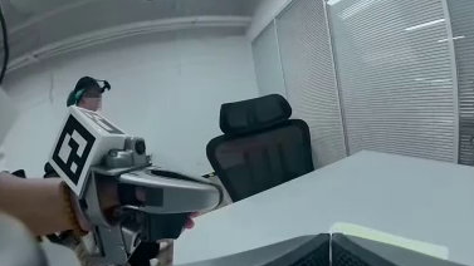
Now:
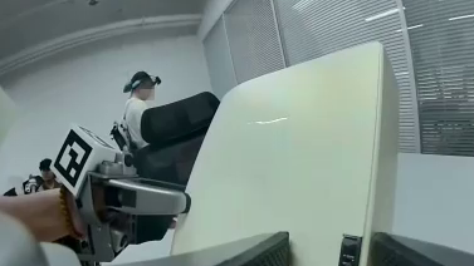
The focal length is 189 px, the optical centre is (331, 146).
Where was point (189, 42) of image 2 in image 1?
[237, 41]
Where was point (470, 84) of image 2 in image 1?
out of view
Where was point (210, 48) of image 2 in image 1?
[258, 49]
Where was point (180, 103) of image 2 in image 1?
[253, 101]
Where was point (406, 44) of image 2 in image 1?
[452, 62]
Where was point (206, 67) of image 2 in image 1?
[254, 66]
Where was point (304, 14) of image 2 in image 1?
[353, 23]
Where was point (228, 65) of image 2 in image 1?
[276, 67]
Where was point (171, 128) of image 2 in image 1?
[244, 123]
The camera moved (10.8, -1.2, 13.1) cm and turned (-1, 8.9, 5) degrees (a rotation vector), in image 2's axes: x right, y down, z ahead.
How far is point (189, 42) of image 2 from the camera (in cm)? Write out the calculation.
Match in image 1: (237, 41)
Lens distortion: too large to triangulate
Depth ≈ 273.4 cm
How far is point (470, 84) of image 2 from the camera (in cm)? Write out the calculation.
Match in image 1: out of view, so can't triangulate
Depth ≈ 83.6 cm
